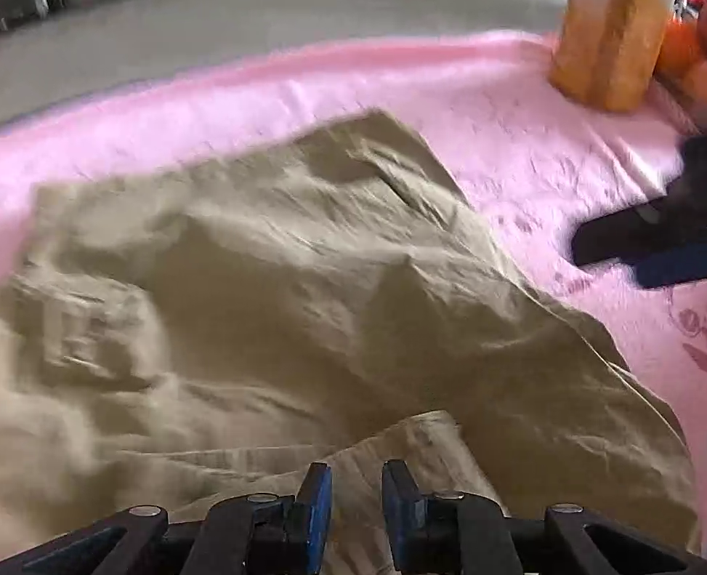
Point [259, 206] appears at a camera distance of 0.249 meters.
Point [316, 415] appears at a camera distance of 0.189 meters.
Point [326, 413] appears at a camera distance of 0.189 meters.
Point [104, 286] appears at a camera distance of 0.222 meters.
